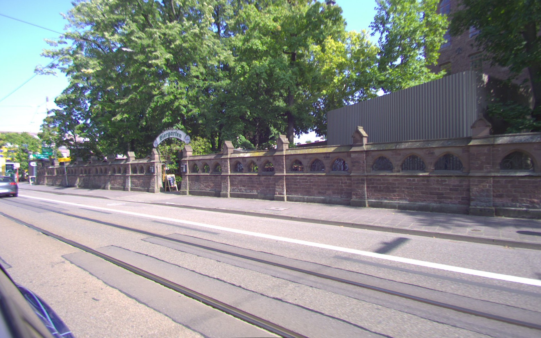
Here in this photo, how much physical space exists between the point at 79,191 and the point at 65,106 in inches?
620

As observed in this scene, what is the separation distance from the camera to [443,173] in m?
8.51

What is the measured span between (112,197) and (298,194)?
12433 mm

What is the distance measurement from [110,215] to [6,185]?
44.4 ft

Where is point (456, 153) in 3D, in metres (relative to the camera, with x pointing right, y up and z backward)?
(6.46, 0.49, -9.54)

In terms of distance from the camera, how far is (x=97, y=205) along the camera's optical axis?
44.2 feet

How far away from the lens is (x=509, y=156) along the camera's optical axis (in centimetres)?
773

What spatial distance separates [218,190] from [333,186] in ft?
21.5

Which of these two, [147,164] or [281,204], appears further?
[147,164]

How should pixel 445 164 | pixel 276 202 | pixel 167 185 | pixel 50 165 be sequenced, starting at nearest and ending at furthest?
pixel 445 164 < pixel 276 202 < pixel 167 185 < pixel 50 165

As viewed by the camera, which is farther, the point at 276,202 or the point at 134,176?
the point at 134,176

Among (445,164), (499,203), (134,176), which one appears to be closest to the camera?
(499,203)

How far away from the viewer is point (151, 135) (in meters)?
31.4

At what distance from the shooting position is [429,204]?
8714mm

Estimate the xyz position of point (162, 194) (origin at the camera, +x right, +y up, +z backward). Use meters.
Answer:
(-6.56, -1.60, -17.73)

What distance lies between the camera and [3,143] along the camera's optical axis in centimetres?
4685

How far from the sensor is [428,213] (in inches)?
327

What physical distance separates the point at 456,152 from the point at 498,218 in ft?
6.74

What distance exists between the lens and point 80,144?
34.6m

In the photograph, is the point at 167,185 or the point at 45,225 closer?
the point at 45,225

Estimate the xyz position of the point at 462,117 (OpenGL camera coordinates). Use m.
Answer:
(6.67, 1.67, -9.55)

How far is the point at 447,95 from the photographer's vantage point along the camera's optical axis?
391 inches

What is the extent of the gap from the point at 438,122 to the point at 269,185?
701 cm
